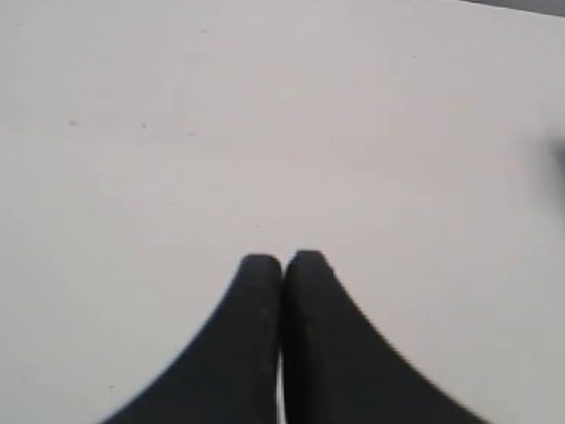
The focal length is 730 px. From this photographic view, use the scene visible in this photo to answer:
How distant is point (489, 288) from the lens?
1.256ft

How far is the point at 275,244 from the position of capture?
1.271 feet

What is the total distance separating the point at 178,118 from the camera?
46.4 cm

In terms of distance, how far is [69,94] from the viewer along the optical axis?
1.539 ft

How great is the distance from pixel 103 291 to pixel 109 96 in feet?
0.558

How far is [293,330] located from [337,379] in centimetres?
1.8

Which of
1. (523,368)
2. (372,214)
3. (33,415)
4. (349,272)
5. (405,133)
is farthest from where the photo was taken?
(405,133)

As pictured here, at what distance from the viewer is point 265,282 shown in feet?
0.344

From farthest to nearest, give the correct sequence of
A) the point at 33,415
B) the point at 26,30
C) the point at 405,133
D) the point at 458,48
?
1. the point at 458,48
2. the point at 26,30
3. the point at 405,133
4. the point at 33,415

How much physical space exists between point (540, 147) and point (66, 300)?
32.0 centimetres

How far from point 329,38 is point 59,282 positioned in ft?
1.051

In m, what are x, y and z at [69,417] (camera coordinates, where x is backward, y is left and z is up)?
(-0.299, 0.083, -0.080)

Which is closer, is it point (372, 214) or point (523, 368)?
point (523, 368)

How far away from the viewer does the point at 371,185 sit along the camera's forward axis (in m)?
0.436

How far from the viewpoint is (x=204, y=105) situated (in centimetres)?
48.0

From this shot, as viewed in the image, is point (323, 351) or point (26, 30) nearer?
point (323, 351)

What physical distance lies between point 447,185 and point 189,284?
0.177m

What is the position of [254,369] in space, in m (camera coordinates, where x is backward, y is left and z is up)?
(-0.082, 0.003, -0.017)

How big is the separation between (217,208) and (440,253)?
122 mm

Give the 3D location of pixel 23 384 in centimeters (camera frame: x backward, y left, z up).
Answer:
(-30.8, 10.5, -6.9)

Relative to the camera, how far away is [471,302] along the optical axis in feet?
1.227

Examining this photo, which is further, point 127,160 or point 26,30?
point 26,30

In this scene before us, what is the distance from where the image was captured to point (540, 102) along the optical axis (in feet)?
1.774
